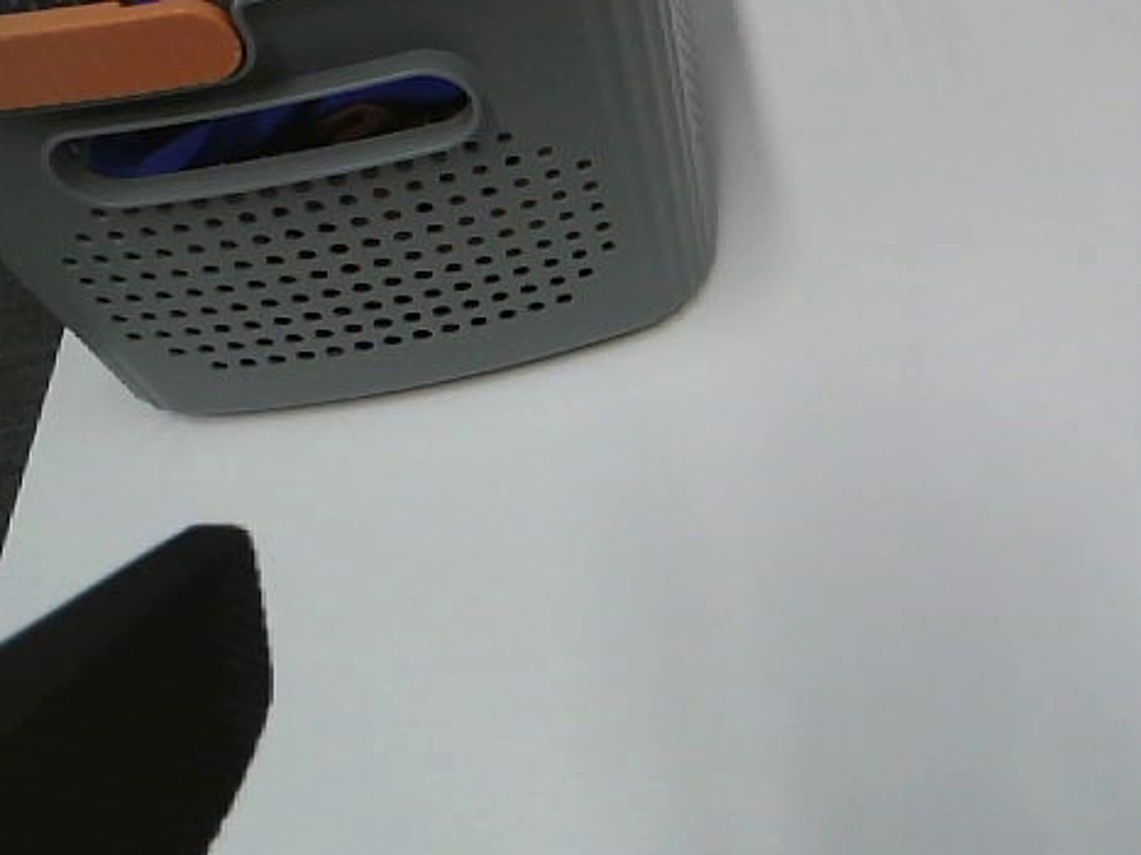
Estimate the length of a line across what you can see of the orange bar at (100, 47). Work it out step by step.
True span ≈ 2.5 cm
Opposite edges: (96, 3), (107, 100)
Span in pixels = √((107 − 96)² + (100 − 3)²) = 98 px
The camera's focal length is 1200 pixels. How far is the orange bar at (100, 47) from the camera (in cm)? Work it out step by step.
Depth = focal length × true span / span in pixels = 1200 × 2.5 / 98 = 30.6 cm
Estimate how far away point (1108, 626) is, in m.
0.37
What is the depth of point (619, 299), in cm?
44.3
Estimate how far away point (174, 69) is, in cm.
31.1
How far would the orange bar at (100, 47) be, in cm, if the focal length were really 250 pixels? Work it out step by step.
Depth = focal length × true span / span in pixels = 250 × 2.5 / 98 = 6.4 cm
